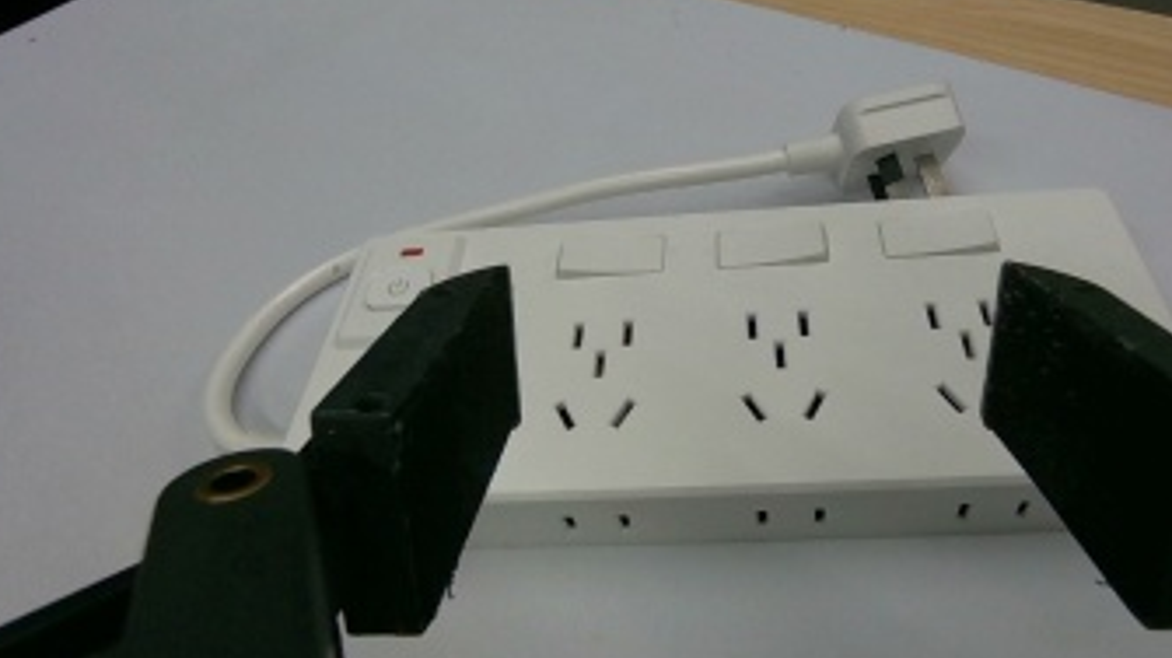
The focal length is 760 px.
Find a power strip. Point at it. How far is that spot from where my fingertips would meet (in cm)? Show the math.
Where the fingertips would meet: at (748, 309), depth ≈ 11.2 cm
Power strip: at (753, 344), depth ≈ 18.5 cm
Ahead = object depth − fingertip depth = 18.5 − 11.2 = 7.3 cm
Right of the fingertips ≈ 0.7 cm
Down from the fingertips ≈ 1.3 cm
Straight-line distance = √(ahead² + right² + down²) = √(7.3² + 0.7² + 1.3²) = 7.4 cm
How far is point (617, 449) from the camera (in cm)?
17.0
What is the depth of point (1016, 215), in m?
0.20
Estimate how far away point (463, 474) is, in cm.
8.1
